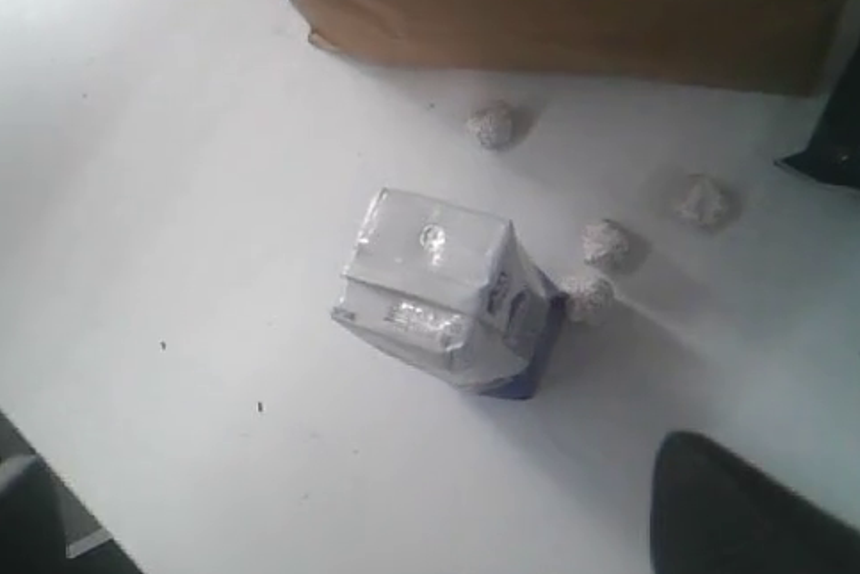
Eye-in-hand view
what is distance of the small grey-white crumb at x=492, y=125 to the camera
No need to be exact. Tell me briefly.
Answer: Maybe 370 mm.
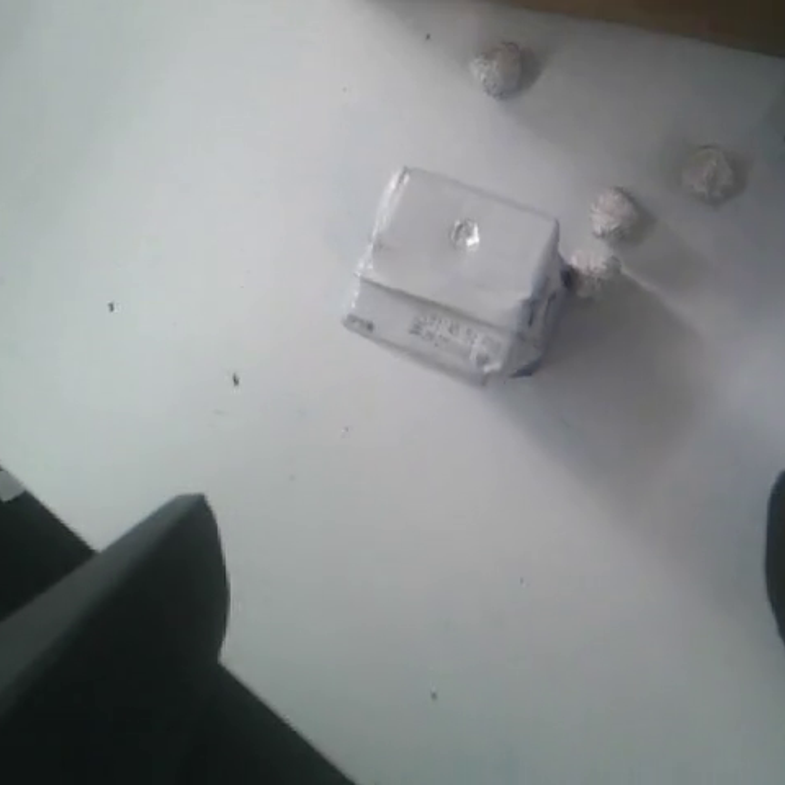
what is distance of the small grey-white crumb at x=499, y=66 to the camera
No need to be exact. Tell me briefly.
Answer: Maybe 307 mm.
